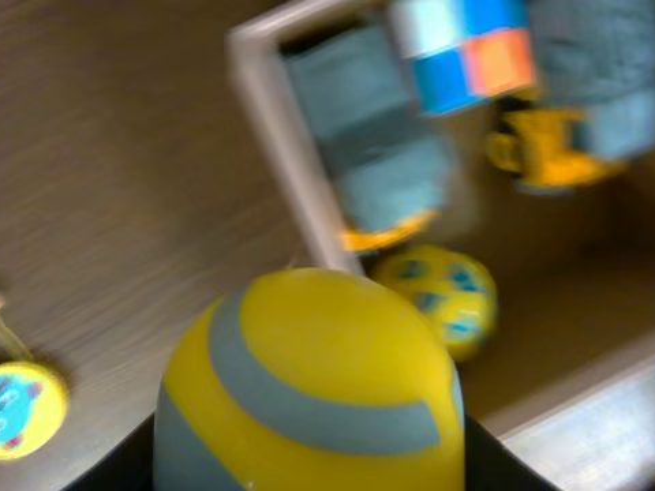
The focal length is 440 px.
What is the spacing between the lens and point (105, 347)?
250mm

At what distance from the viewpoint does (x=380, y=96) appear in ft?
0.58

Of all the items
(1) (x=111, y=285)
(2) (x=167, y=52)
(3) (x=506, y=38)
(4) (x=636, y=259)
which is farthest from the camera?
(4) (x=636, y=259)

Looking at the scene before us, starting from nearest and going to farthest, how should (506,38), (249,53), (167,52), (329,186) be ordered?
(249,53), (329,186), (506,38), (167,52)

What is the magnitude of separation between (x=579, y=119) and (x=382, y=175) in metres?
0.10

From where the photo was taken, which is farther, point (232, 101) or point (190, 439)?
point (232, 101)

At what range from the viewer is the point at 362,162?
0.17 m

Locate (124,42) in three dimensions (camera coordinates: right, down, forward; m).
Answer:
(-0.100, -0.100, 0.214)

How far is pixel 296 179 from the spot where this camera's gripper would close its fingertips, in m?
0.08

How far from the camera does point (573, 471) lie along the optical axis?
0.35 meters

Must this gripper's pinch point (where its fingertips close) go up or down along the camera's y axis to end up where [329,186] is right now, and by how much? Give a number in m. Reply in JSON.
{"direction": "up", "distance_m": 0.057}

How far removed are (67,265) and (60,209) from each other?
0.101 feet

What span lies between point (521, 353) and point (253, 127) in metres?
0.18

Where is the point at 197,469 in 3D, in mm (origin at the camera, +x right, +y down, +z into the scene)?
(-19, 33, 64)

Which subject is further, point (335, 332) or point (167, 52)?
point (167, 52)

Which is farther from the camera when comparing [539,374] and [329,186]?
[539,374]

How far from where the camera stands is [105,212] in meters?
0.23

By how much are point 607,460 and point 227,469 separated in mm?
398

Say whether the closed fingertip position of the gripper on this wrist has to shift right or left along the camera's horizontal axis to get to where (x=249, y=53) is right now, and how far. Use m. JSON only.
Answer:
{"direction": "left", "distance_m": 0.020}

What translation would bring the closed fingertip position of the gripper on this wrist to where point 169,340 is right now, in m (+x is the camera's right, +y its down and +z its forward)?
(-0.088, 0.022, 0.161)

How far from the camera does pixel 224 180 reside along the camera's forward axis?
24.0 cm

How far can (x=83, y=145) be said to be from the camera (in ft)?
0.73

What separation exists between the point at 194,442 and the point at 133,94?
8.02 inches

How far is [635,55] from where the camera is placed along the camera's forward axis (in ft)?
0.61

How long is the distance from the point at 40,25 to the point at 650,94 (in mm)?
279

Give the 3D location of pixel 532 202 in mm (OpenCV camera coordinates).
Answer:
(127, -27, 277)

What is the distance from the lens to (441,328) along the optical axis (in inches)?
8.35
